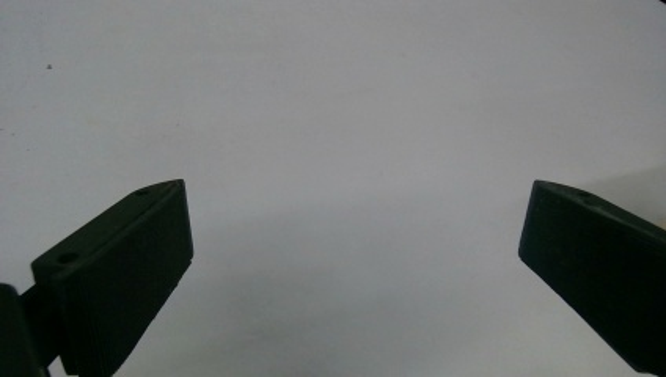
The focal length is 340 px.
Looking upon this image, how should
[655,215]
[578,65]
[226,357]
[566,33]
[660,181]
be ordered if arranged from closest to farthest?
1. [226,357]
2. [655,215]
3. [660,181]
4. [578,65]
5. [566,33]

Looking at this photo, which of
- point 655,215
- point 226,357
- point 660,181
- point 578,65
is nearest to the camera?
point 226,357

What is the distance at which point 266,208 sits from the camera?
7.39 inches

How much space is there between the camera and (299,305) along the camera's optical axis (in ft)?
0.528

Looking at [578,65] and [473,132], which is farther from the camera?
[578,65]

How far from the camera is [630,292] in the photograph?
0.221 feet

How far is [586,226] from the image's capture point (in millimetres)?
76

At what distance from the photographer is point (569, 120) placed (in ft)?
0.917

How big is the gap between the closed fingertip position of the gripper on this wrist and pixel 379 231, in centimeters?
8.1

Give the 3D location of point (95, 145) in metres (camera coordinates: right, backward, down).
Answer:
(-0.136, -0.193, -0.025)

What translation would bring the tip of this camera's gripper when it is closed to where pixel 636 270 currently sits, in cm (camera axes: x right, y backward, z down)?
(5.0, 4.8, 0.9)

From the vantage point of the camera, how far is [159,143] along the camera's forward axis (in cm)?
20.1

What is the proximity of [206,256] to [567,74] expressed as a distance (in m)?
0.354

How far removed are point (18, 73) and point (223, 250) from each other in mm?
185

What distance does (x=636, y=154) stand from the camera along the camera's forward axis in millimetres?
268

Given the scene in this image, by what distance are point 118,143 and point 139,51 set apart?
0.294 ft

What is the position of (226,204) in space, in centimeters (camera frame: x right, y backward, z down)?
(-5.8, -18.5, 0.9)

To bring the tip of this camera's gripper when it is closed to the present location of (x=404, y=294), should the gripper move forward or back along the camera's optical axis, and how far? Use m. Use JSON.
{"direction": "forward", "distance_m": 0.059}

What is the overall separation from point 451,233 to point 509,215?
45mm

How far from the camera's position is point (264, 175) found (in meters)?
0.200

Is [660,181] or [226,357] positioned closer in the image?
[226,357]

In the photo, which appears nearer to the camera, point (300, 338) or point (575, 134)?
point (300, 338)

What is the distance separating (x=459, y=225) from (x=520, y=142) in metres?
0.101

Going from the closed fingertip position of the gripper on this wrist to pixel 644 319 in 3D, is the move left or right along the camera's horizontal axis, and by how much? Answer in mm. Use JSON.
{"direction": "right", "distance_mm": 50}

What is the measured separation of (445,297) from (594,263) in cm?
10.8

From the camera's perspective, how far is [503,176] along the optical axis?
0.756ft

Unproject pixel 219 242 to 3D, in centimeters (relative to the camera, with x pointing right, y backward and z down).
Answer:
(-5.8, -17.2, 2.7)
